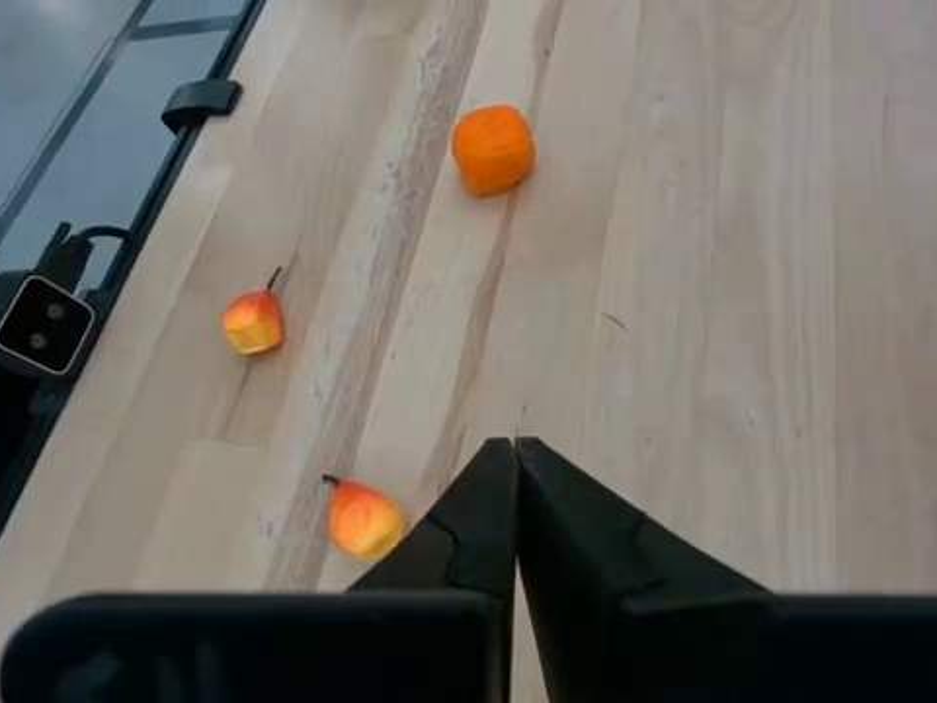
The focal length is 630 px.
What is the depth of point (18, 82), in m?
2.323
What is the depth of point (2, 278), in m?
0.328
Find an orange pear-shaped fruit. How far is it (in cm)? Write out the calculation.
Location: (364, 516)
Endpoints: (341, 550), (372, 489)
Apparent size = sqrt((372 - 341)^2 + (550 - 489)^2) = 68 px
Physical size ≈ 2.5 cm
Depth = focal length * physical size / apparent size = 630 * 2.5 / 68 = 23.2 cm
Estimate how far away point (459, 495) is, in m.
0.081
